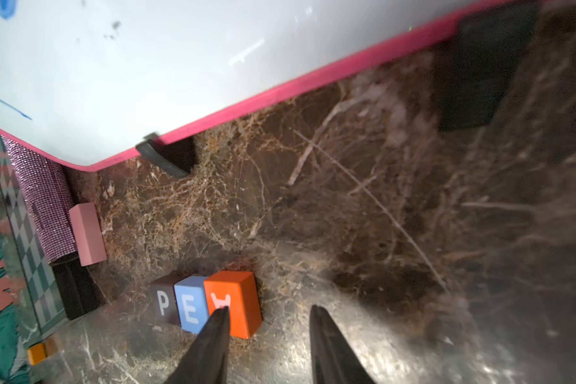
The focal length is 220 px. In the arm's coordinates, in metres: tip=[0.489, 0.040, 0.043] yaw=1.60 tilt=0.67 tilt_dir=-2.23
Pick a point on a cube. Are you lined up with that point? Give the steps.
Cube: at (163, 285)
Spot straight below the gripper: (293, 293)
Gap right in the picture ≈ -0.097 m
Gap up in the picture ≈ -0.014 m (as if seen from straight overhead; perspective puts the point's pixel above the landing spot)
Picture right, in the arm's axes = (cos(yaw), sin(yaw)) = (cos(1.60), sin(1.60)) = (-0.029, 1.000)
Picture up, in the arm's axes = (-sin(yaw), cos(yaw)) = (-1.000, -0.029)
Move = gap right · picture right + gap up · picture up = -0.097 · (-0.029, 1.000) + (-0.014) · (-1.000, -0.029) = (0.017, -0.097) m
New position = tip + move = (0.489, 0.040) + (0.017, -0.097) = (0.506, -0.057) m
Length of the move = √(0.017² + (-0.097)²) = 0.098 m
Lined up (within 0.02 m)? 0.098 ≥ 0.02, so no
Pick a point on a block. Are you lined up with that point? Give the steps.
Block: at (229, 287)
Spot straight below the gripper: (293, 293)
Gap right in the picture ≈ -0.033 m
Gap up in the picture ≈ 0.002 m
Picture right, in the arm's axes = (cos(yaw), sin(yaw)) = (cos(1.60), sin(1.60)) = (-0.029, 1.000)
Picture up, in the arm's axes = (-sin(yaw), cos(yaw)) = (-1.000, -0.029)
Move = gap right · picture right + gap up · picture up = -0.033 · (-0.029, 1.000) + 0.002 · (-1.000, -0.029) = (-0.001, -0.033) m
New position = tip + move = (0.489, 0.040) + (-0.001, -0.033) = (0.488, 0.007) m
Length of the move = √((-0.001)² + (-0.033)²) = 0.033 m
Lined up (within 0.02 m)? 0.033 ≥ 0.02, so no
